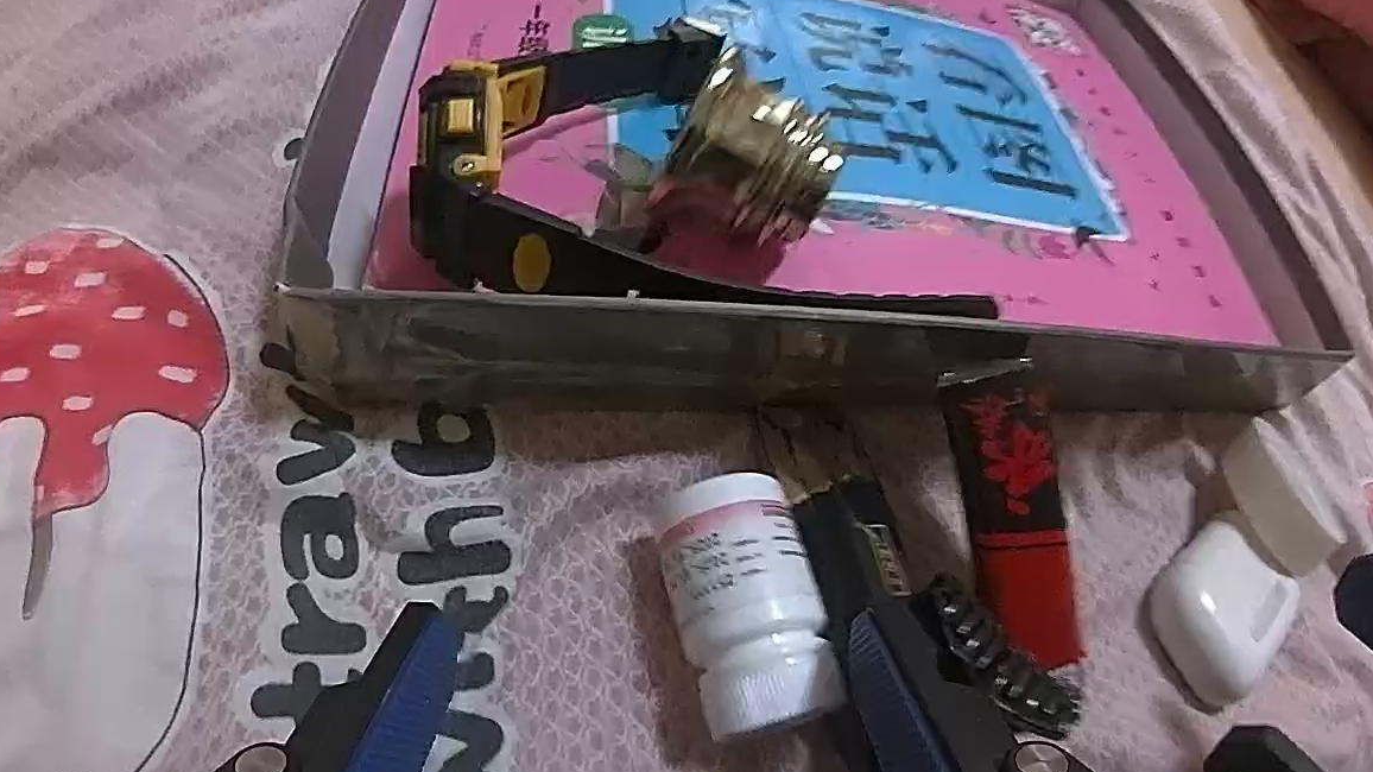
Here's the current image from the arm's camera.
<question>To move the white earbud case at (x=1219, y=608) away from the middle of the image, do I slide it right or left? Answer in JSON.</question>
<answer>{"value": "right"}</answer>
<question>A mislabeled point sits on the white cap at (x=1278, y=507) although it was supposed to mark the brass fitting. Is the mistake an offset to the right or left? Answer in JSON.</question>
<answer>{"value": "right"}</answer>
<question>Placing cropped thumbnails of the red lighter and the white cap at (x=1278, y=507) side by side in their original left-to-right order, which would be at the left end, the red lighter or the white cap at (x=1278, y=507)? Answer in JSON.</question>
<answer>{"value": "the red lighter"}</answer>
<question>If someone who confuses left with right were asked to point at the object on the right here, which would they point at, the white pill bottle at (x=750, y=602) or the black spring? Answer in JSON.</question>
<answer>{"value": "the white pill bottle"}</answer>
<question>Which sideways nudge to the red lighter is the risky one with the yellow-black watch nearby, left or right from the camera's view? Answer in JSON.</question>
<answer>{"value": "left"}</answer>
